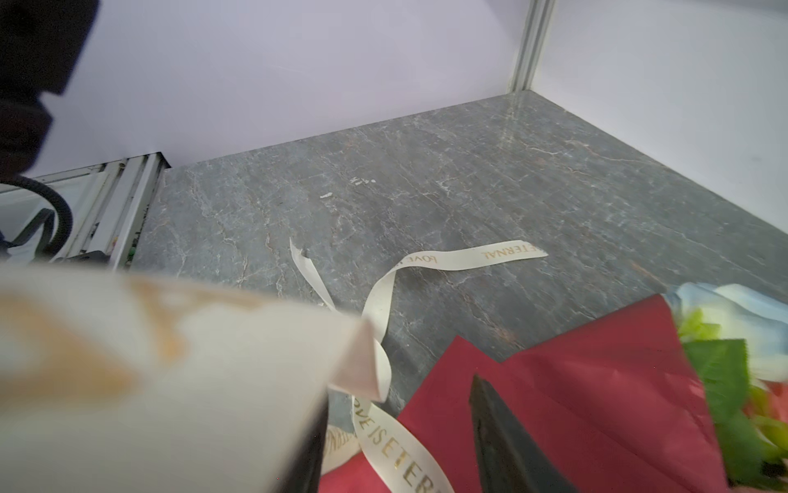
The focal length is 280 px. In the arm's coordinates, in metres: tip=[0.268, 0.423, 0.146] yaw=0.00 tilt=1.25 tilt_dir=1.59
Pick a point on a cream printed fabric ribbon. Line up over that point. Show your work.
Cream printed fabric ribbon: pixel (406, 466)
Going straight down, the gripper lands at: (401, 449)
Gap right in the image ≈ 0.003 m
Gap up in the image ≈ -0.007 m
Image right, in the arm's axes = (cos(yaw), sin(yaw)) = (cos(0.00), sin(0.00)) = (1.000, 0.000)
Image up, in the arm's axes = (-sin(yaw), cos(yaw)) = (0.000, 1.000)
Move = gap right · image right + gap up · image up = 0.003 · (1.000, 0.000) + (-0.007) · (0.000, 1.000) = (0.003, -0.007) m
Goal = tip + move = (0.268, 0.423) + (0.003, -0.007) = (0.271, 0.416) m
Distance to move = √(0.003² + (-0.007)²) = 0.008 m
Already lined up (within 0.02 m)? 0.008 < 0.02, so yes
